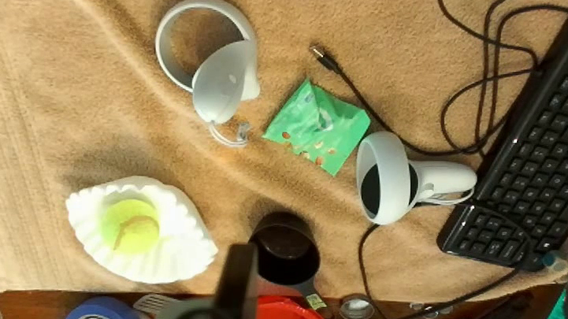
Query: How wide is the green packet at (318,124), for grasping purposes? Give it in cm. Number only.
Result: 8.5
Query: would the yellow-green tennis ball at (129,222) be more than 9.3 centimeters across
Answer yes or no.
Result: no
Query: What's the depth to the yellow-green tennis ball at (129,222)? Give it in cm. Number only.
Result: 62.0
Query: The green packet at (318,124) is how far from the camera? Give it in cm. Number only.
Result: 57.5
